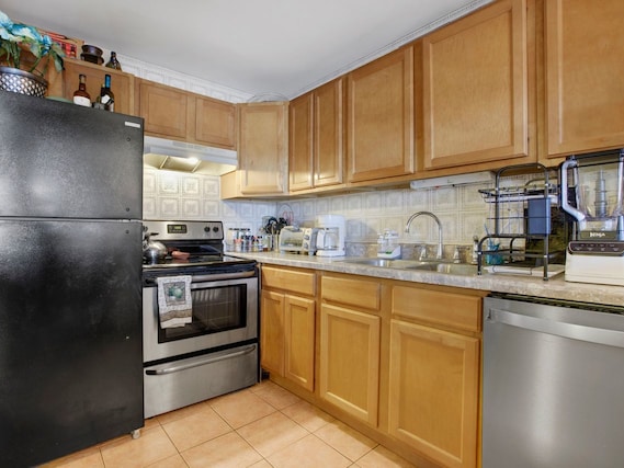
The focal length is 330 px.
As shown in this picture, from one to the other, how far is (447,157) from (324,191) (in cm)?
96

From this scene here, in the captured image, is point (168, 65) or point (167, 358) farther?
point (168, 65)

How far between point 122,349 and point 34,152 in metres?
1.02

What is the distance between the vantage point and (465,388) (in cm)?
130

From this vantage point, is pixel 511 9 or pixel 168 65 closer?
pixel 511 9

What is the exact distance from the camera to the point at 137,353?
173 centimetres

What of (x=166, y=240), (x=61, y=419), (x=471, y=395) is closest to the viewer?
(x=471, y=395)

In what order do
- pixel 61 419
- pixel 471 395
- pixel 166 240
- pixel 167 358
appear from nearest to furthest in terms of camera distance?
1. pixel 471 395
2. pixel 61 419
3. pixel 167 358
4. pixel 166 240

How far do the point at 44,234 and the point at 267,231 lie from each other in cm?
178

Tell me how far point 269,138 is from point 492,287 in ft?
6.65

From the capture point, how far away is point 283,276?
214 centimetres

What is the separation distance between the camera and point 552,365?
109 centimetres

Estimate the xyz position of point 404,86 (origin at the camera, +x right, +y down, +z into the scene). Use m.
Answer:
(0.52, -0.84, 1.86)

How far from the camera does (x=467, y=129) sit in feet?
5.30

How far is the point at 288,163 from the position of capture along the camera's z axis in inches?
105

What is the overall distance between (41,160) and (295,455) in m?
1.82

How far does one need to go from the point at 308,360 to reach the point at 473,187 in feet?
4.64

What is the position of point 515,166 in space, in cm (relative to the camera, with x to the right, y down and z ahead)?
(87, -29, 140)

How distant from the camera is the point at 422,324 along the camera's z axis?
144cm

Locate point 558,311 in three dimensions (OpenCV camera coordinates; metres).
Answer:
(0.80, 0.25, 1.08)

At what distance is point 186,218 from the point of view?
2670 mm

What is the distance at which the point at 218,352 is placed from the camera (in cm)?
210

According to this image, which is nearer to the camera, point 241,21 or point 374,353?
point 374,353
